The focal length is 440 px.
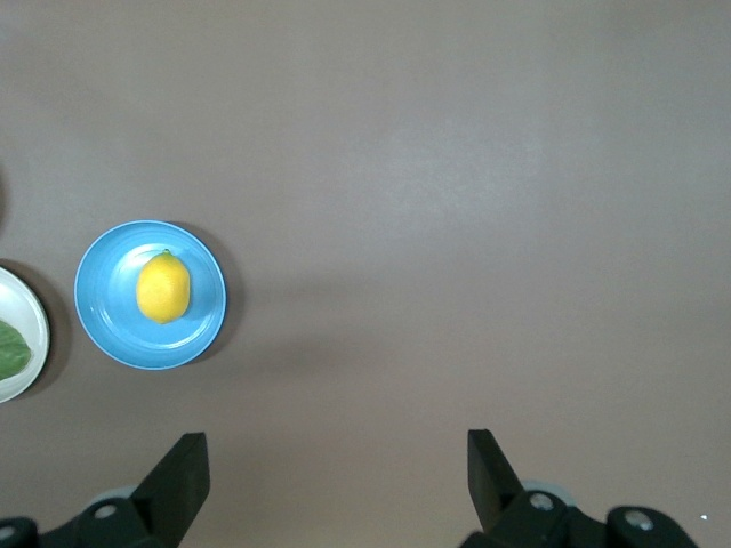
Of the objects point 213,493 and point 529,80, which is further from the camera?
point 213,493

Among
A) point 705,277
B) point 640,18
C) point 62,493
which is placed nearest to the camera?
point 640,18

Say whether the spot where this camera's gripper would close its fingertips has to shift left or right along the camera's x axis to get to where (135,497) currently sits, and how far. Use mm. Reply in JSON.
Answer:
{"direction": "left", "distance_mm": 50}

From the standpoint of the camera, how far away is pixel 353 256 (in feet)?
1.951

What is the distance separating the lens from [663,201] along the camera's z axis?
1.915 ft

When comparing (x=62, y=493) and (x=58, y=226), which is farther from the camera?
(x=62, y=493)

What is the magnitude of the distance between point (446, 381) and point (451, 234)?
0.204 m

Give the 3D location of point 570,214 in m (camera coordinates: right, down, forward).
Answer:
(0.269, -0.082, 0.586)

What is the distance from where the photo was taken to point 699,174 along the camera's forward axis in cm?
57.9

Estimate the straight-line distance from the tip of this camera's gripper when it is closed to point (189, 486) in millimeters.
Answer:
54

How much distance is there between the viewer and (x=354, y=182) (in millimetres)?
584

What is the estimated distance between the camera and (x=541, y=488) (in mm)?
628

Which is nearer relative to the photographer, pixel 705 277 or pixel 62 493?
pixel 705 277

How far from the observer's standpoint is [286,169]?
0.583m

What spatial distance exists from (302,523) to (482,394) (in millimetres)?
322

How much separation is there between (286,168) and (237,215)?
0.298 ft

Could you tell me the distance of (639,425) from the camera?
0.618 metres

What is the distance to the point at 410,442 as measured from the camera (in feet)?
2.044

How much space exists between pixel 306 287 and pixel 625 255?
0.432m

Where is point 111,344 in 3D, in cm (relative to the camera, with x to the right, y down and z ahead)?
(-34.5, 9.2, 58.9)

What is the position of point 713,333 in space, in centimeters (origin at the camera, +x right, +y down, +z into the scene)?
(47.5, 8.0, 60.3)

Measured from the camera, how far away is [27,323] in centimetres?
59.4

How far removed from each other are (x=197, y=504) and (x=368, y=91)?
0.535 m

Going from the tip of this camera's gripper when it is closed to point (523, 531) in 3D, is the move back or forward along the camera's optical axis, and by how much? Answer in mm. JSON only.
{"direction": "back", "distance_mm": 71}

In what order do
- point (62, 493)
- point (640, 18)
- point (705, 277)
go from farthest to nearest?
point (62, 493), point (705, 277), point (640, 18)

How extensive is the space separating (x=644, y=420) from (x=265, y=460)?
1.771ft

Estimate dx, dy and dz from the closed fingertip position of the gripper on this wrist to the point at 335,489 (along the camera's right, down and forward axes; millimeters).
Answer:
(-37, 247, 468)
